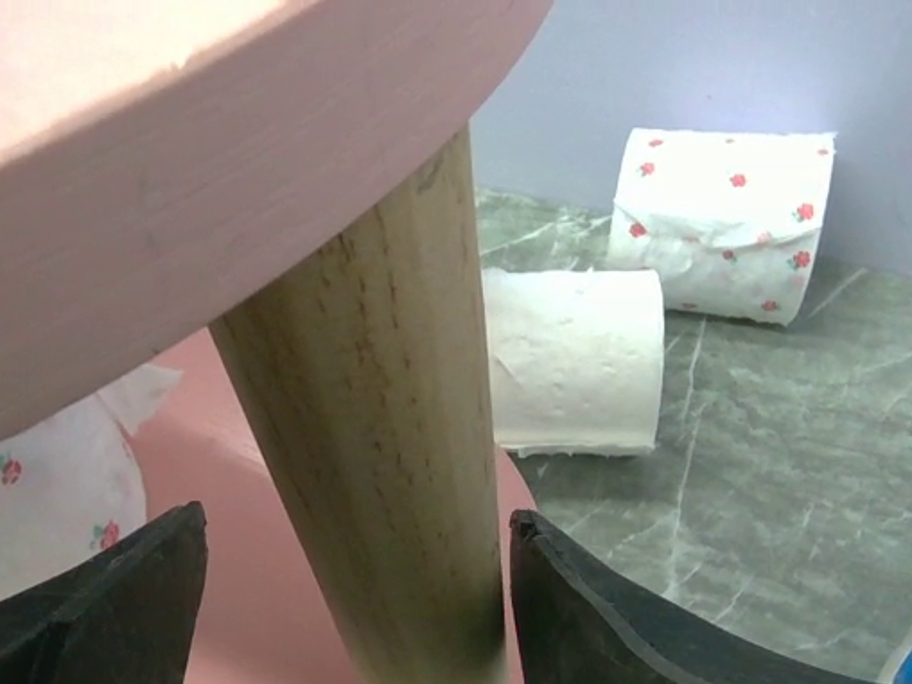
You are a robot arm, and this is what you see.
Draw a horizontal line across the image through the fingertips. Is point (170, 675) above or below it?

Below

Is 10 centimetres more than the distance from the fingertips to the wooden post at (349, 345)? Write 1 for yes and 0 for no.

1

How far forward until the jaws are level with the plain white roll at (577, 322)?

21 centimetres

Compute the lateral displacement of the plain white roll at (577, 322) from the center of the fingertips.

Right by 10 centimetres

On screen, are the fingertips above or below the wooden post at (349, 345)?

Below

